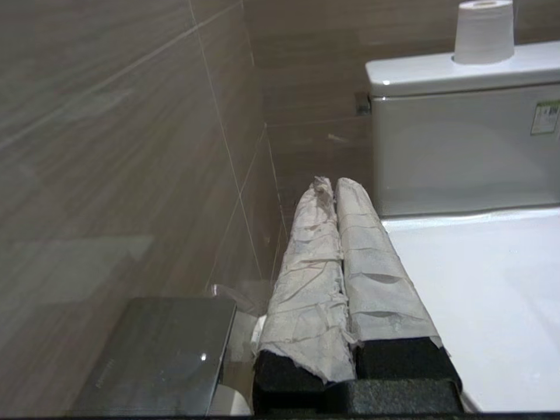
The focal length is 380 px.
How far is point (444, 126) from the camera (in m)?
0.714
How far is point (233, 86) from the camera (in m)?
0.747
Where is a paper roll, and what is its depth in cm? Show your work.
Location: (483, 32)
Opposite edges: (456, 32), (513, 32)
Span in the image = 513 - 456 = 57 px
Actual span ~ 9.9 cm
Depth = focal length * actual span / span in the image = 380 * 9.9 / 57 = 66.0 cm
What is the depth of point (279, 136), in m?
1.046
